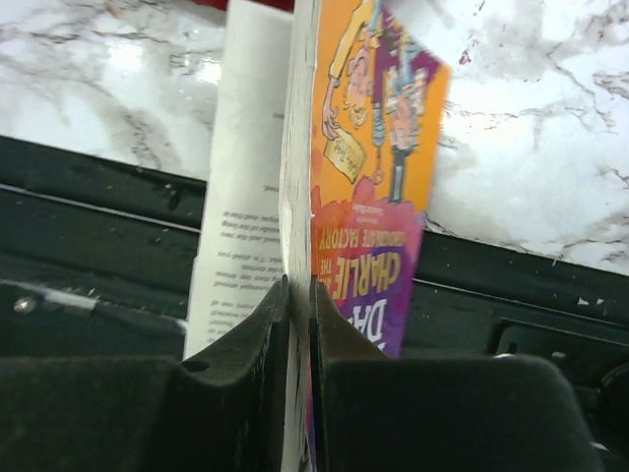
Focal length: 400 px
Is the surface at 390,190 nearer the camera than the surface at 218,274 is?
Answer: Yes
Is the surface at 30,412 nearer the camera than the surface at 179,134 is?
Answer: Yes
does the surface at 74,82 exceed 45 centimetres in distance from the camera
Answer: No
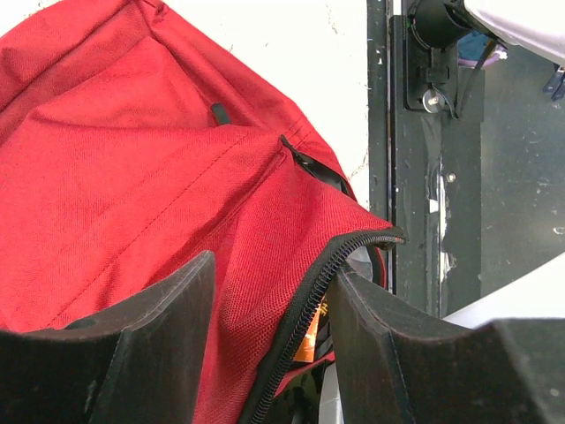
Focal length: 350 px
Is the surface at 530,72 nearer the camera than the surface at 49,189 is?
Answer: No
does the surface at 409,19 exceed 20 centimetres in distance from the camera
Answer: Yes
